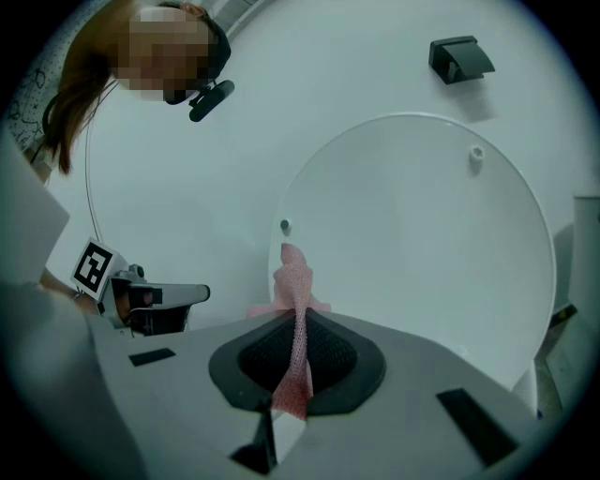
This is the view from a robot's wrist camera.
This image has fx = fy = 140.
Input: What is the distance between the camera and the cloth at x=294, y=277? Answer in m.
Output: Approx. 0.118 meters.
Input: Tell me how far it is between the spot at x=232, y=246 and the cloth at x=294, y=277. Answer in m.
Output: Approx. 0.579 meters.
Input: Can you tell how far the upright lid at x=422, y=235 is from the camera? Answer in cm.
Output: Approx. 11.9 centimeters.
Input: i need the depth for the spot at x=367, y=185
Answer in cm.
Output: Approx. 14.9 centimeters.
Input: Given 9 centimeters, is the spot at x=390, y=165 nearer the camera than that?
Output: No.
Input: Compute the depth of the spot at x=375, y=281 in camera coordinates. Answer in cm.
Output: Approx. 14.9 centimeters.
